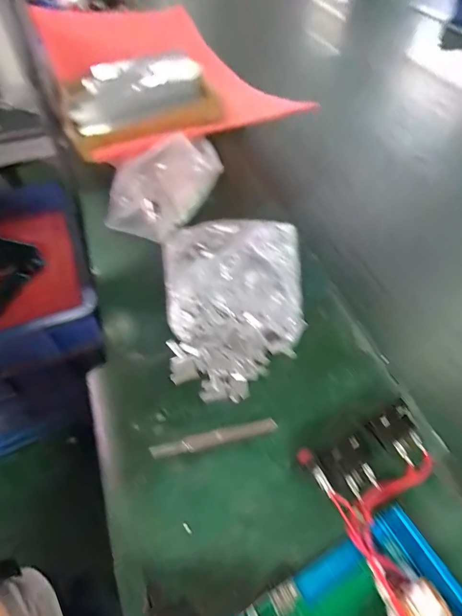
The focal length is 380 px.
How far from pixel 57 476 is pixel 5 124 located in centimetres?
94.5

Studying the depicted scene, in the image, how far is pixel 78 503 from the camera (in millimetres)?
1145

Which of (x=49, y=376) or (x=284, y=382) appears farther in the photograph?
(x=49, y=376)

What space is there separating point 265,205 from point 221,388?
0.58 m

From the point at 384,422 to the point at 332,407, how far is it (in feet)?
0.16

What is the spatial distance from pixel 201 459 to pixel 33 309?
0.52m

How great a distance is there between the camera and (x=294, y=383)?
1.292 feet

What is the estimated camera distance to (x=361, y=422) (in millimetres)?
359

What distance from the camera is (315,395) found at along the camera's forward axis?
0.39 metres

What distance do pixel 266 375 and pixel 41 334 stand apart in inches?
16.38

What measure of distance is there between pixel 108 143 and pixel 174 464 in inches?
16.44

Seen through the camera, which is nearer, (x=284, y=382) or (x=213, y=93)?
(x=284, y=382)

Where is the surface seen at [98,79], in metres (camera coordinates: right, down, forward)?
(-0.240, -0.413, 0.682)

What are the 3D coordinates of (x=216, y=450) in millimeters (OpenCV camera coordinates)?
(-13, 133, 353)

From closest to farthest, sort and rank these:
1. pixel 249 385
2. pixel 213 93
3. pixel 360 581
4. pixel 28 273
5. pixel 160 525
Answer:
pixel 360 581, pixel 160 525, pixel 249 385, pixel 213 93, pixel 28 273

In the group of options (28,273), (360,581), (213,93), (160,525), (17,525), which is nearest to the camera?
(360,581)

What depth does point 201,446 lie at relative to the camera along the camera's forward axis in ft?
1.17

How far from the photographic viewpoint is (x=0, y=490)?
1.10 m

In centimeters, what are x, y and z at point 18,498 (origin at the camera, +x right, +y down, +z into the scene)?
(-61.5, 55.4, 109.4)

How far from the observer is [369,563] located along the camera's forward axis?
280 millimetres

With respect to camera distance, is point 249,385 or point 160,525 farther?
point 249,385

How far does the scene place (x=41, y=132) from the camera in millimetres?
723

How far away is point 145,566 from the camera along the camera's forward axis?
30.8cm
